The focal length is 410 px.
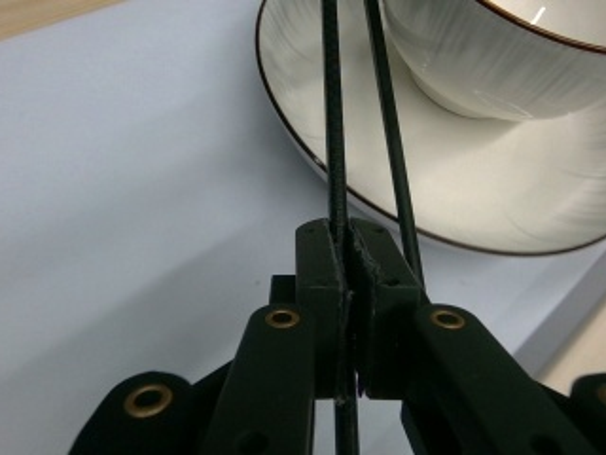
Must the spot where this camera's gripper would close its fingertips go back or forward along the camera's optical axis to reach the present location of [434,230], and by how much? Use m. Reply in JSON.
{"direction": "forward", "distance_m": 0.045}

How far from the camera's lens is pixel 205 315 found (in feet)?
0.48

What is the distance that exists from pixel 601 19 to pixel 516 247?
11.1cm

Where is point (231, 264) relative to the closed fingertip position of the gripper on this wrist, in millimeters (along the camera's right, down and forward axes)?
(-37, 6, 43)

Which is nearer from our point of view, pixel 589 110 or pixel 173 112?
pixel 173 112

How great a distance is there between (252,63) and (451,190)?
111 millimetres

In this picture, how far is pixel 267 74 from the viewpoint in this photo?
0.508 ft

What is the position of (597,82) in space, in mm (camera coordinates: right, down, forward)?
(99, -49, 137)

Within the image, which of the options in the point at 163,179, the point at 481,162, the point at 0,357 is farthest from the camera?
the point at 481,162

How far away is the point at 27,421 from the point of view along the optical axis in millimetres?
125

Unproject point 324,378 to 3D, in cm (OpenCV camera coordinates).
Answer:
(0.4, 2.9, 7.9)

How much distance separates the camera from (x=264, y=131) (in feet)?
0.60

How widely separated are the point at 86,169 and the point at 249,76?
84mm

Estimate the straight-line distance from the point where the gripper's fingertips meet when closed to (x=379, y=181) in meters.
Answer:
0.07

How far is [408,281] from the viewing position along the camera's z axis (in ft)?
0.26

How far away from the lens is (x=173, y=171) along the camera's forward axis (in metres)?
0.17

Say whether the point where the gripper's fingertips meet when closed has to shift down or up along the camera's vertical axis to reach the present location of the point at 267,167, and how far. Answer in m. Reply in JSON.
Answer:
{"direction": "up", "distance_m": 0.033}

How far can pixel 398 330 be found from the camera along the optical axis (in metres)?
0.08

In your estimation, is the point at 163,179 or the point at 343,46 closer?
the point at 163,179

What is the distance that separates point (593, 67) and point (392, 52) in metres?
0.09

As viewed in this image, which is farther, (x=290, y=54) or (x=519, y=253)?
(x=290, y=54)

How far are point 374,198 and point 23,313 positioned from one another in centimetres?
13.3

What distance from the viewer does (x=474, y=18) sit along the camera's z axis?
0.13m

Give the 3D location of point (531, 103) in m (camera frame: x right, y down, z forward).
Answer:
(0.083, -0.045, 0.148)

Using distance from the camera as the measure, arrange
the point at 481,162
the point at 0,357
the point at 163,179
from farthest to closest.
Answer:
the point at 481,162 > the point at 163,179 > the point at 0,357

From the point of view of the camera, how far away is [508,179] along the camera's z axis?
184mm

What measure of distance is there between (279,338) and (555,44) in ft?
0.40
